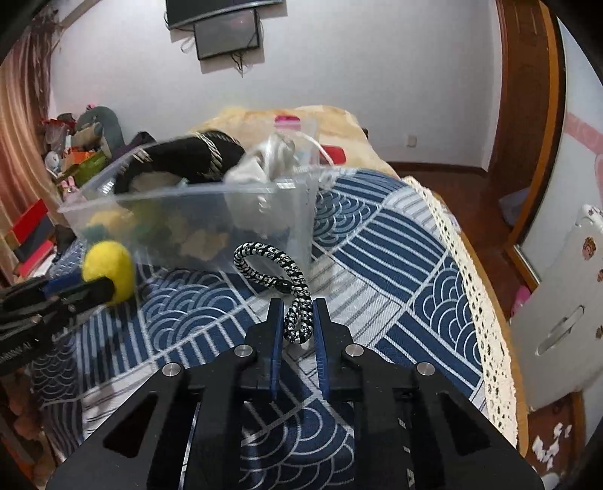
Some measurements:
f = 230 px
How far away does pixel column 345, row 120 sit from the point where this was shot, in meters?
Roughly 0.704 meters.
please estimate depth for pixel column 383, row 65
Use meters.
Roughly 1.083 meters.
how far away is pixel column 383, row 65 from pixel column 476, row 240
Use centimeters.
Roughly 123.1 centimeters.
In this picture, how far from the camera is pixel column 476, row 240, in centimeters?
Roughly 101.4 centimeters.
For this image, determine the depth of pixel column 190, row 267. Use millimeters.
Roughly 170 millimeters.
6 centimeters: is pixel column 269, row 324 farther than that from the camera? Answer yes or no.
Yes.
